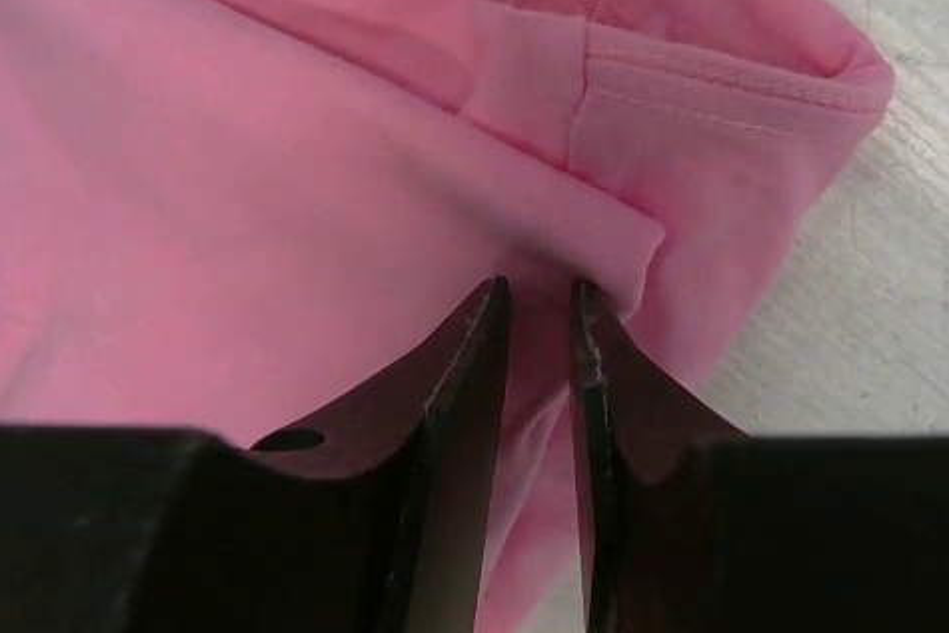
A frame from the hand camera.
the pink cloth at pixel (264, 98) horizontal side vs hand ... left
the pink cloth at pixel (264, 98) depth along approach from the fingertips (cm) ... 3
